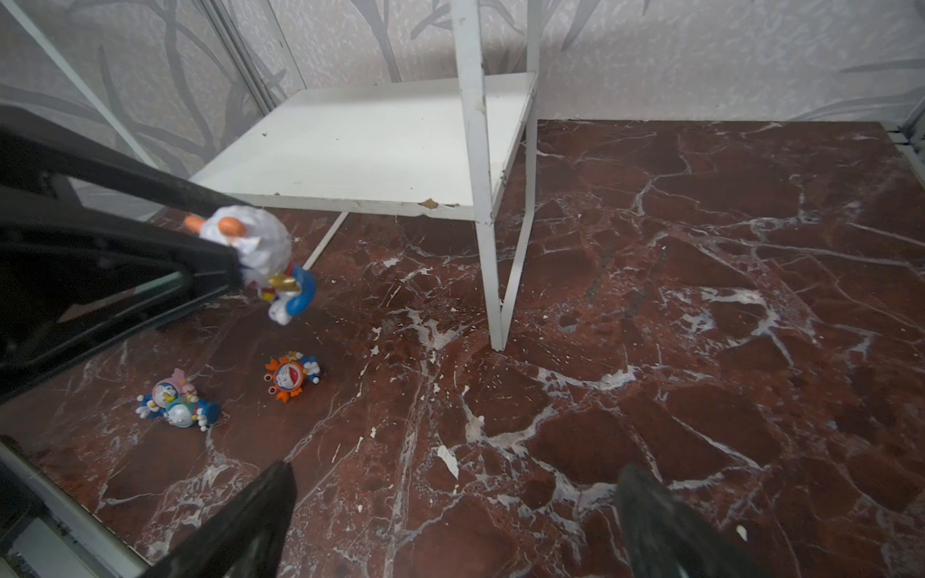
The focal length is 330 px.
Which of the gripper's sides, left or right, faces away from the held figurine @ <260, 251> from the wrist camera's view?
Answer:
right
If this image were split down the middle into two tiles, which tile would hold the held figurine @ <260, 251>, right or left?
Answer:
left
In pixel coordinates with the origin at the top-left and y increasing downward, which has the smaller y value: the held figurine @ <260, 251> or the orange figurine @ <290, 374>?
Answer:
the held figurine
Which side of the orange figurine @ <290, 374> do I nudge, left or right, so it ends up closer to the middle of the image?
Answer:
left
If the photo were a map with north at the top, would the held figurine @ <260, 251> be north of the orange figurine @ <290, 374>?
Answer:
yes
